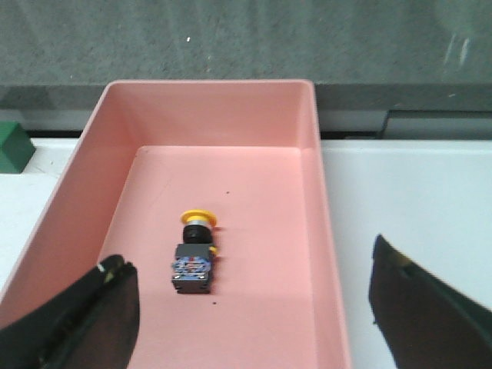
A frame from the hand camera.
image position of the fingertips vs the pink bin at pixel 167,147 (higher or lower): Lower.
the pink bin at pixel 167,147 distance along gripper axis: 15.3 inches.
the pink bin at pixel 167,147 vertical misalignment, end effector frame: Down 2.8 inches.
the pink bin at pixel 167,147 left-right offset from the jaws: Left 4.2 inches.
